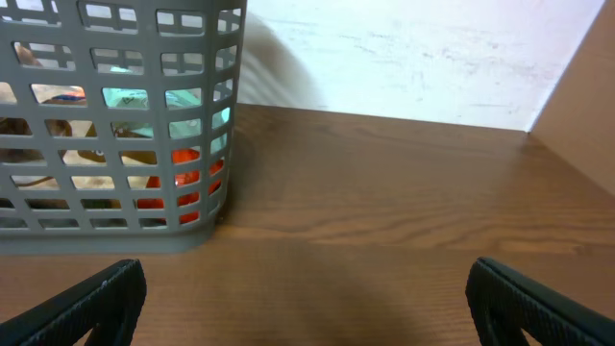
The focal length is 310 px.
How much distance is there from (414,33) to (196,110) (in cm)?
48.2

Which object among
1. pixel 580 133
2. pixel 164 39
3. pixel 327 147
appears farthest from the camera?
pixel 580 133

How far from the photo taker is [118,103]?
0.630ft

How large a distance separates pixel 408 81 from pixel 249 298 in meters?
0.500

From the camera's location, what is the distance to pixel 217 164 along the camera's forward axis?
0.888ft

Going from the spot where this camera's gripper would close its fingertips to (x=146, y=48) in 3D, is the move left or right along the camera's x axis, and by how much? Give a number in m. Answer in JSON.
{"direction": "left", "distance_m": 0.086}

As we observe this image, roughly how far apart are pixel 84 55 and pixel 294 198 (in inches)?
10.36

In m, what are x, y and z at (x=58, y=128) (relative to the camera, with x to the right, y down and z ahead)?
(-0.158, -0.028, 0.198)

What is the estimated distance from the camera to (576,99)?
565 mm

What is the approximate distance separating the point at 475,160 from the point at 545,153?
0.181 meters

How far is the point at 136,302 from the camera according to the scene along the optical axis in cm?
7.6

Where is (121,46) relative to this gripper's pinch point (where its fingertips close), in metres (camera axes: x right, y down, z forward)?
(-0.098, -0.102, 0.071)

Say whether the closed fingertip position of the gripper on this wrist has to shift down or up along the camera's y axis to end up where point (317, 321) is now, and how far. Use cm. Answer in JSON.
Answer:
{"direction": "down", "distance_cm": 8.9}

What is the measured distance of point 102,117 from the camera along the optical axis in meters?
0.190

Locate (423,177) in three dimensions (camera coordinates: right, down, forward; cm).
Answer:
(17.6, 0.8, 46.3)

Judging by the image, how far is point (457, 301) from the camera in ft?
0.287

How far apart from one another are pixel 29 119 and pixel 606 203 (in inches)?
27.12

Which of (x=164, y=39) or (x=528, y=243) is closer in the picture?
(x=164, y=39)

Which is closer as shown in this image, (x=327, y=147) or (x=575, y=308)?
(x=575, y=308)

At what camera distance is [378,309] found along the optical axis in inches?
10.76

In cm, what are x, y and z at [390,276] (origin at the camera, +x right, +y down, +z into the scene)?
(8.4, 10.3, 30.5)

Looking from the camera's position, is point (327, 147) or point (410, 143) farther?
point (410, 143)

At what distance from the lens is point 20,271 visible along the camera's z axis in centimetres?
25.7

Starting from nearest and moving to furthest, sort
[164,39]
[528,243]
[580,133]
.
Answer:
[164,39]
[528,243]
[580,133]

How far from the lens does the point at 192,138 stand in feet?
0.712

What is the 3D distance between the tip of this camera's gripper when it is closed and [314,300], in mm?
195

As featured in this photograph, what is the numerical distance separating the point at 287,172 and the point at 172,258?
7.49 inches
